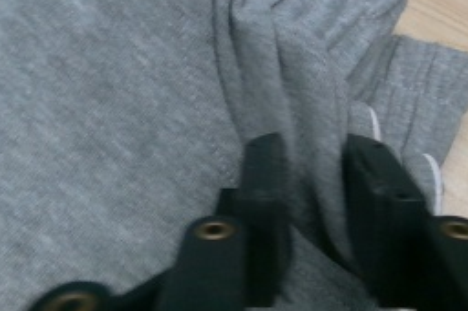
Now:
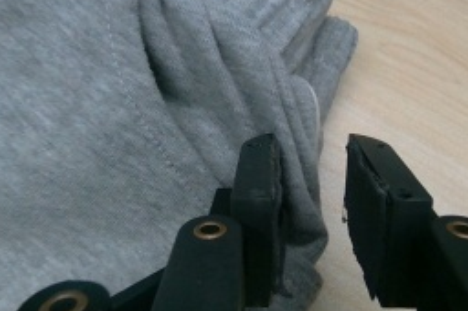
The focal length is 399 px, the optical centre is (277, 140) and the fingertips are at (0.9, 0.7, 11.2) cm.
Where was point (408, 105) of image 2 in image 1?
out of view
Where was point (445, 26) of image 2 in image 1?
out of view
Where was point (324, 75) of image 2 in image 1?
[450, 119]
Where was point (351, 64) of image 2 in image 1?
out of view
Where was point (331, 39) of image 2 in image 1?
[461, 78]
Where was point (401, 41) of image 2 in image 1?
out of view
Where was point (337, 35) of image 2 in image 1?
[467, 74]
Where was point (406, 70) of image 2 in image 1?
out of view
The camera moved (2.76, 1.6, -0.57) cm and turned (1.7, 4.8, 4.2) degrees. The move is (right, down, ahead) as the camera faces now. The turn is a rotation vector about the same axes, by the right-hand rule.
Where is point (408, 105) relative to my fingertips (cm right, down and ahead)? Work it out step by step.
Match in image 1: out of view, so can't triangulate
Depth by eye ≈ 16.0 cm
Right of the camera = (x - centre x) × depth / focal length = (408 - 277) × 16.0 / 399 = 5.3 cm
Down from the camera = (y - centre y) × depth / focal length = (105 - 140) × 16.0 / 399 = -1.4 cm
From the fingertips = (right, down, depth) - fingertips = (5.3, -1.4, 16.0) - (0.9, 0.7, 11.2) = (4.4, -2.1, 4.8) cm
Between the fingers? no
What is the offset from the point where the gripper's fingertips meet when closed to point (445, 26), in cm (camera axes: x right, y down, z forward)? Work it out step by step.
Match in image 1: out of view, so can't triangulate
Depth by eye ≈ 18.2 cm
Right of the camera = (x - centre x) × depth / focal length = (445 - 277) × 18.2 / 399 = 7.7 cm
Down from the camera = (y - centre y) × depth / focal length = (26 - 140) × 18.2 / 399 = -5.2 cm
From the fingertips = (right, down, depth) - fingertips = (7.7, -5.2, 18.2) - (0.9, 0.7, 11.2) = (6.8, -5.9, 7.0) cm
Between the fingers? no
